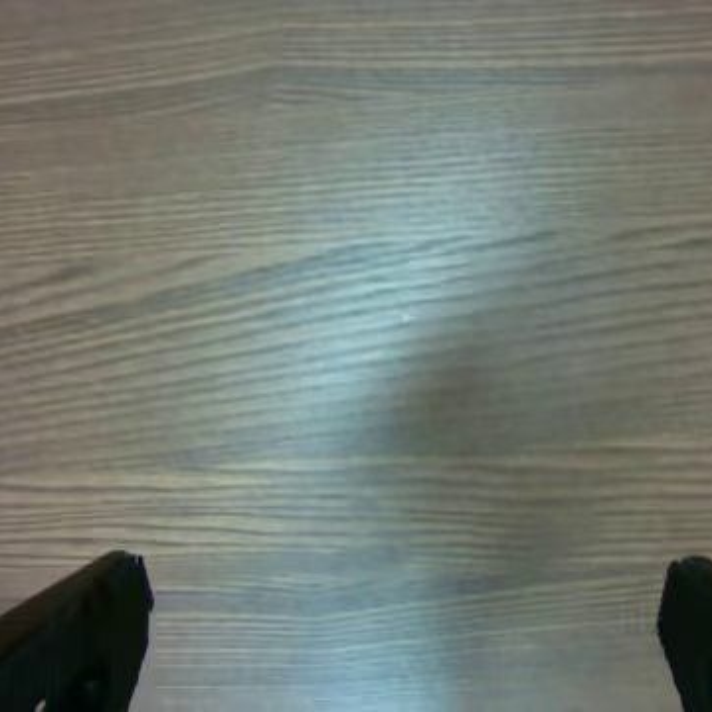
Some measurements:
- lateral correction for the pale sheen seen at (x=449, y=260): right
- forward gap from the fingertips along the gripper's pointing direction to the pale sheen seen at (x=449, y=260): 11 in
